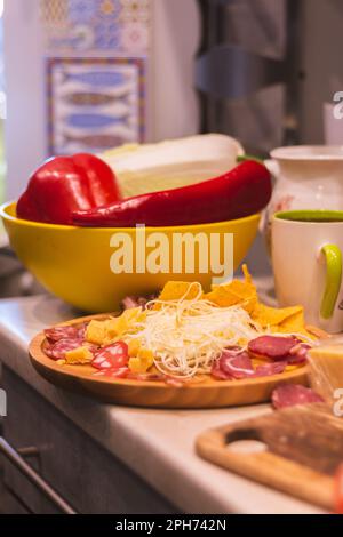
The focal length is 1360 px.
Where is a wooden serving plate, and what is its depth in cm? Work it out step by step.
Location: (157, 389)
Opposite edges: (33, 366), (305, 384)
Apparent size = √((305 - 33)² + (384 - 366)²) = 273 px
Real size ≈ 23.9 cm
Distance from the camera = focal length × real size / apparent size = 1360 × 23.9 / 273 = 119.1 cm
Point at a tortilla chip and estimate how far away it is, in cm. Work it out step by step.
Location: (234, 294)
Opposite edges: (204, 297), (256, 291)
Apparent size = √((256 - 204)² + (297 - 291)²) = 52 px
Real size ≈ 5.2 cm
Distance from the camera = focal length × real size / apparent size = 1360 × 5.2 / 52 = 136.0 cm
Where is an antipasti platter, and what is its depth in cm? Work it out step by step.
Location: (181, 350)
Opposite edges: (32, 359), (322, 334)
Apparent size = √((322 - 32)² + (359 - 334)²) = 291 px
Real size ≈ 26.8 cm
Distance from the camera = focal length × real size / apparent size = 1360 × 26.8 / 291 = 125.3 cm
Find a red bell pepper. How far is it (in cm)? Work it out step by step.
Location: (189, 202)
Opposite edges: (74, 223), (271, 186)
Apparent size = √((271 - 74)² + (223 - 186)²) = 200 px
Real size ≈ 21.2 cm
Distance from the camera = focal length × real size / apparent size = 1360 × 21.2 / 200 = 144.2 cm
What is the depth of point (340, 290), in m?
1.40
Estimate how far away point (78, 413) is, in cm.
125.4
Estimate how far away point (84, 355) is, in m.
1.25
